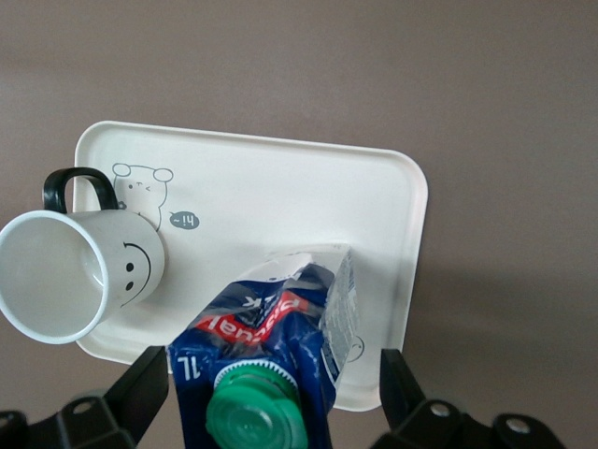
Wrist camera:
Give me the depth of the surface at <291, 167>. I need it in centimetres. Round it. The surface at <291, 167> sits about 30cm away.
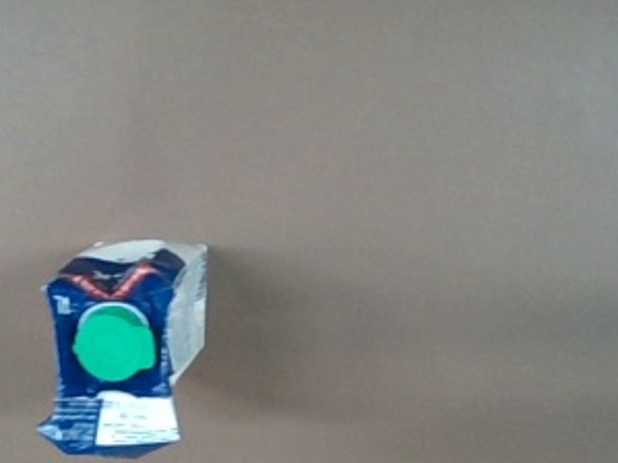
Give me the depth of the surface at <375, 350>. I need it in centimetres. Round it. The surface at <375, 350> sits about 54cm away.
